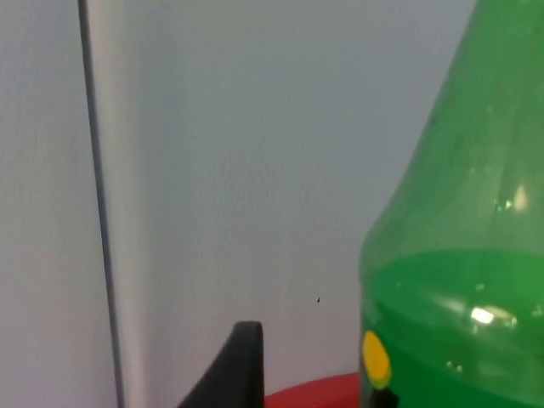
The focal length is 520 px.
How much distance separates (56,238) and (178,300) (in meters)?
0.06

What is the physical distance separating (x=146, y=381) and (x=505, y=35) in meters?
0.26

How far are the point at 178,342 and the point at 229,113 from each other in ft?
0.35

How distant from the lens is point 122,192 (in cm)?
21.0

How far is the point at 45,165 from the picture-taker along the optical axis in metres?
0.19

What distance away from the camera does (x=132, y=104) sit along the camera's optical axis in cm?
20.3

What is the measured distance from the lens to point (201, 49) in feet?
0.70

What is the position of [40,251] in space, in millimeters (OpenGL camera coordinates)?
(-89, -14, -199)

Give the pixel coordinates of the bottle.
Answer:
(459, 256)

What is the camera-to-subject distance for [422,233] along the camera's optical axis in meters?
0.30

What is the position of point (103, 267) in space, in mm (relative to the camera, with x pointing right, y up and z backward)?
(-70, -22, -214)

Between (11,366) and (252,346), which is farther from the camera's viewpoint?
(11,366)

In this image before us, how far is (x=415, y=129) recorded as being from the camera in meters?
0.29

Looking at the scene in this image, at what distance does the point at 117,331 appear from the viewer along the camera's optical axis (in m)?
0.22

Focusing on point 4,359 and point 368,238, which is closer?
point 4,359

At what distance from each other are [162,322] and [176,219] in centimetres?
4.8

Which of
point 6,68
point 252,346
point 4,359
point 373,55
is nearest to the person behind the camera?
point 252,346

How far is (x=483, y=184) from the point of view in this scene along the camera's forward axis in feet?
1.00
